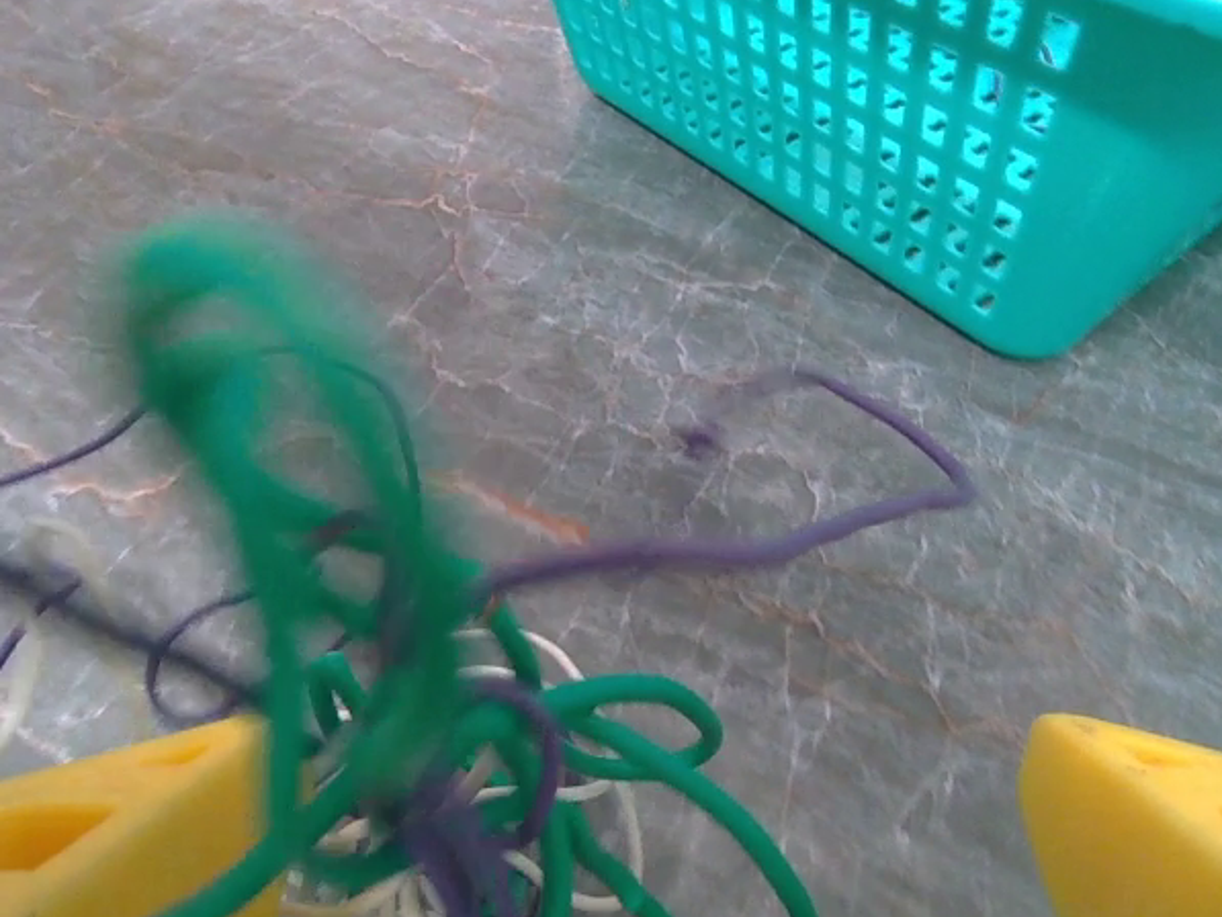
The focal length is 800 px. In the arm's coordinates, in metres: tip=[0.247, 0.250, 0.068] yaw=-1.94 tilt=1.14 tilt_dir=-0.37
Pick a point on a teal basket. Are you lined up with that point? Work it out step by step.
Teal basket: pixel (1016, 142)
Where the gripper would land if it went straight down: (664, 861)
Gap right in the image ≈ 0.067 m
Gap up in the image ≈ 0.112 m
Image right, in the arm's axes = (cos(yaw), sin(yaw)) = (cos(-1.94), sin(-1.94)) = (-0.361, -0.933)
Image up, in the arm's axes = (-sin(yaw), cos(yaw)) = (0.933, -0.361)
Move = gap right × image right + gap up × image up = 0.067 × (-0.361, -0.933) + 0.112 × (0.933, -0.361) = (0.080, -0.103) m
New position = tip + move = (0.247, 0.250) + (0.080, -0.103) = (0.327, 0.147) m
Distance to move = √(0.080² + (-0.103)²) = 0.130 m
Lined up (within 0.02 m)? 0.130 ≥ 0.02, so no
